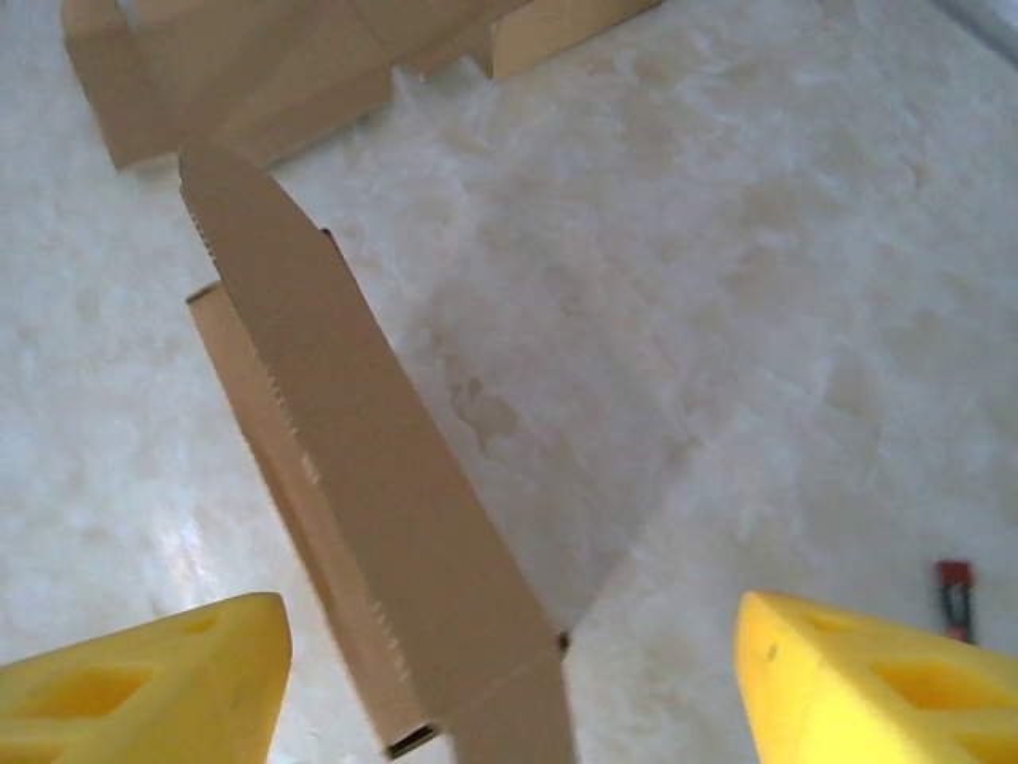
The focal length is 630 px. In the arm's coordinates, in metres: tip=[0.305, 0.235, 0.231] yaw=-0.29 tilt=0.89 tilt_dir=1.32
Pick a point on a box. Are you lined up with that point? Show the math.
Box: pixel (447, 637)
Where the gripper would land, going straight down: (524, 644)
Error right in the image ≈ -0.017 m
Error up in the image ≈ 0.001 m
Image right, in the arm's axes = (cos(yaw), sin(yaw)) = (cos(-0.29), sin(-0.29)) = (0.958, -0.286)
Image up, in the arm's axes = (-sin(yaw), cos(yaw)) = (0.286, 0.958)
Move = error right × image right + error up × image up = -0.017 × (0.958, -0.286) + 0.001 × (0.286, 0.958) = (-0.016, 0.006) m
Goal = tip + move = (0.305, 0.235) + (-0.016, 0.006) = (0.289, 0.241) m
Length of the move = √((-0.016)² + 0.006²) = 0.017 m
Lined up (within 0.02 m)? 0.017 < 0.02, so yes
